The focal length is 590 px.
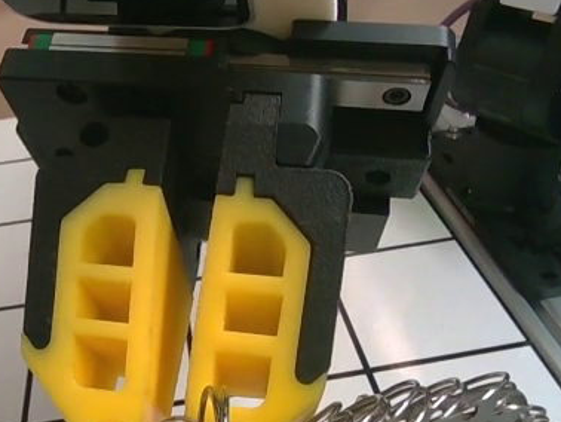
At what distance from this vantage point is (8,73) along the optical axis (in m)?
0.120

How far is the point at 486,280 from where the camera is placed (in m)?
0.408

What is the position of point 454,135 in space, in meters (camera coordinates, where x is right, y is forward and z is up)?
(0.147, 0.522, 0.063)

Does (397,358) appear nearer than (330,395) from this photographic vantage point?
No

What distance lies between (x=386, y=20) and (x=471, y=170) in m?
0.323

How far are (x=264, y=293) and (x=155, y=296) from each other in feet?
0.071

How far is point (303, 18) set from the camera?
5.06 inches

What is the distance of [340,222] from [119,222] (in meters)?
0.044

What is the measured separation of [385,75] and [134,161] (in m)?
0.056

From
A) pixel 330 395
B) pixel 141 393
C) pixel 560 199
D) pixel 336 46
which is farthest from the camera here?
pixel 560 199

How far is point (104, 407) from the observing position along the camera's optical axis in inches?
4.19

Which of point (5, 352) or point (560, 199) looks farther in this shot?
point (560, 199)

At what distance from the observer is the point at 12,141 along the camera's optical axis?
0.568 meters

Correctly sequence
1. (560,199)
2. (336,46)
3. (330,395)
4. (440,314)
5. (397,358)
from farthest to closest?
(560,199) → (440,314) → (397,358) → (330,395) → (336,46)

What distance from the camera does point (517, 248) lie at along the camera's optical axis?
0.418 metres

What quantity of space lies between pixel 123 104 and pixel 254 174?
3.4cm

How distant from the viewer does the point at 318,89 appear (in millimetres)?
121

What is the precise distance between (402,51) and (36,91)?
78mm

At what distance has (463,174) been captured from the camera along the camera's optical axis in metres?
0.466

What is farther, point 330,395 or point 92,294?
point 330,395

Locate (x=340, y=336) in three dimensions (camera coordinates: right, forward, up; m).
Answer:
(0.037, 0.366, -0.078)

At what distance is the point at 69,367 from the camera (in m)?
0.108

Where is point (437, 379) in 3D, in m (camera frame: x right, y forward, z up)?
(0.089, 0.341, -0.096)
